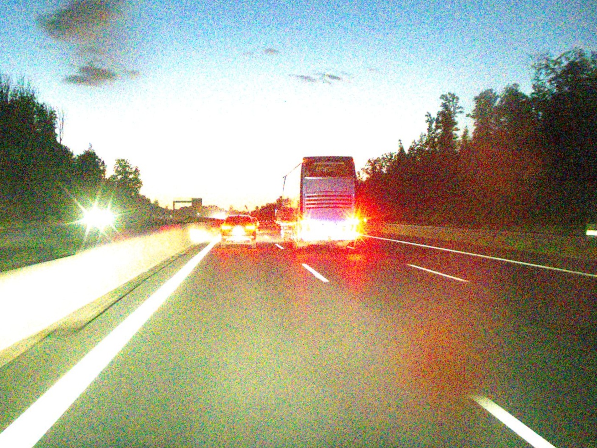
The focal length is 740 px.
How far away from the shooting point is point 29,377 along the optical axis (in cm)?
688

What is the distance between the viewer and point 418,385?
6.95m

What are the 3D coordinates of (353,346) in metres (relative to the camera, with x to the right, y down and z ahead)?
(0.66, 1.41, 8.95)

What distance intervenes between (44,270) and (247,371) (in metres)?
4.70

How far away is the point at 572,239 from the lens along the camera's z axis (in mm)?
29599

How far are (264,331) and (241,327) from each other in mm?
557

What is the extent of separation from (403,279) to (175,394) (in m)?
12.7

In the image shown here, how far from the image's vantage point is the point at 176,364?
758 cm

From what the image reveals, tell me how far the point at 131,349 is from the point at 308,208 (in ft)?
74.7

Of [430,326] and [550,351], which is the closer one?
[550,351]

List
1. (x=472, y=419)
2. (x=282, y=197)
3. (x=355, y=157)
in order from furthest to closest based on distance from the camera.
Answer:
(x=282, y=197) > (x=355, y=157) > (x=472, y=419)

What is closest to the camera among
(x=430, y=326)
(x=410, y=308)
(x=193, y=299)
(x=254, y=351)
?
(x=254, y=351)

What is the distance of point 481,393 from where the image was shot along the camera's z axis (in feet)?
21.8

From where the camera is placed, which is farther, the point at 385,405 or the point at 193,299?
the point at 193,299

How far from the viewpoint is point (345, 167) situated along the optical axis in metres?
31.4

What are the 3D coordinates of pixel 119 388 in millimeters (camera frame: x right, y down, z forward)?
(-1592, 1400, 6490)

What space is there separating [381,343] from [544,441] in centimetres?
408

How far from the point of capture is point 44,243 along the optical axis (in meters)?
15.9

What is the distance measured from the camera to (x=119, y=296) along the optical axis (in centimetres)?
1438

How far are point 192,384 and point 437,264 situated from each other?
60.3 feet

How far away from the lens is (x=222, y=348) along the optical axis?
8.63 m

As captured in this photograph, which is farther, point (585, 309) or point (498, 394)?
point (585, 309)

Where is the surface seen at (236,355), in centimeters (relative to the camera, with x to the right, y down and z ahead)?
(-70, 141, 830)
